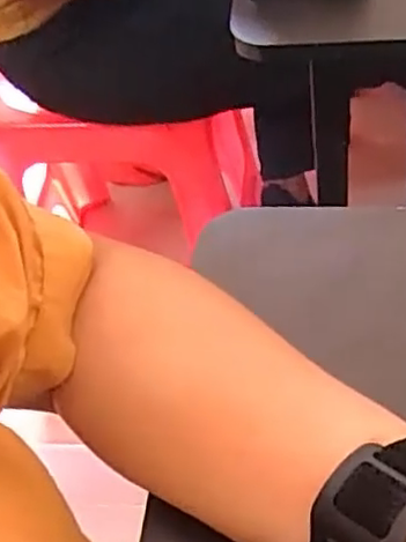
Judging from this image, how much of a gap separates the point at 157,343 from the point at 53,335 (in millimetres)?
45

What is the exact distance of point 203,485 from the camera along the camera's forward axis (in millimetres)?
290

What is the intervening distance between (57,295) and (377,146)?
4.259 ft

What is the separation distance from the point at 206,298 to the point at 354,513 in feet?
0.42

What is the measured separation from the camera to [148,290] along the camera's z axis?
0.33m

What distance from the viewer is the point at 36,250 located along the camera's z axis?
310 millimetres

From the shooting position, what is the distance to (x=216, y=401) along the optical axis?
278mm

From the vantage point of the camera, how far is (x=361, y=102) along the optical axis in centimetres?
143.0

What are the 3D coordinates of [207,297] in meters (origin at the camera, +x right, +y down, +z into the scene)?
(0.003, 0.012, 0.330)

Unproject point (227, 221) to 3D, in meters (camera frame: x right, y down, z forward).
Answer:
(0.016, -0.030, 0.456)

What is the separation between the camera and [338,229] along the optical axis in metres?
0.44

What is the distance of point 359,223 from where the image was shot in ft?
1.43

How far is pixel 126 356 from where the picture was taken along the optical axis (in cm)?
30.3

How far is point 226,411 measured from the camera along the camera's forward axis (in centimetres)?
27.4

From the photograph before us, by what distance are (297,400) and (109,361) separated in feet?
0.27

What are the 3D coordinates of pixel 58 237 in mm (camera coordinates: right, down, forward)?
(-59, -14, 322)
